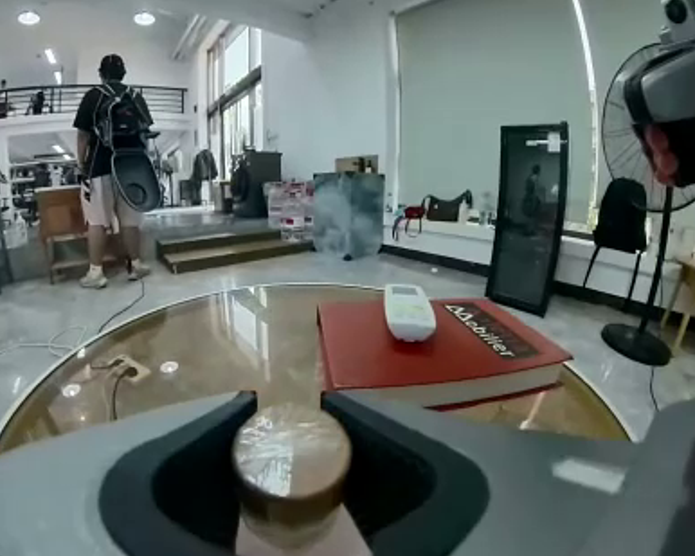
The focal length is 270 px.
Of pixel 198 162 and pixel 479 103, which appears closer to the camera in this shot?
pixel 479 103

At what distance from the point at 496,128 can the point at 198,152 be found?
18.679ft

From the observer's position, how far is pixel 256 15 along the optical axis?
208.0cm

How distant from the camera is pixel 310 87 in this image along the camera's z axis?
286.8 centimetres

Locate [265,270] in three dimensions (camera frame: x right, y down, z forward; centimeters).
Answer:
(-62.9, -5.4, 203.4)

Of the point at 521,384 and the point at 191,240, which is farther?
the point at 191,240

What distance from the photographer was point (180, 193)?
19.100ft

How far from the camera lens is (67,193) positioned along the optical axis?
127.3cm

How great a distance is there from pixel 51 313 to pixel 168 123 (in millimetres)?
6777

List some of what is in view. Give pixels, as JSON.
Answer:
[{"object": "brown lid", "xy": [292, 461]}]

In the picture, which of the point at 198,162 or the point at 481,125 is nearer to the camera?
the point at 481,125

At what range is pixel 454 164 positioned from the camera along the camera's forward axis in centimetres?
230.1

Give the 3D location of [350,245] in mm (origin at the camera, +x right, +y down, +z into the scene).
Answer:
(28, -286, 2414)

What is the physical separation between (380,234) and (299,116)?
1884mm

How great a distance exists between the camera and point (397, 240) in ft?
8.754

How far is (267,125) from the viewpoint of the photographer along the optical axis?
11.480 ft

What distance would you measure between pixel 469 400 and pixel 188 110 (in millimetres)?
8153

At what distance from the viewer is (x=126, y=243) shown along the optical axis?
5.126 feet
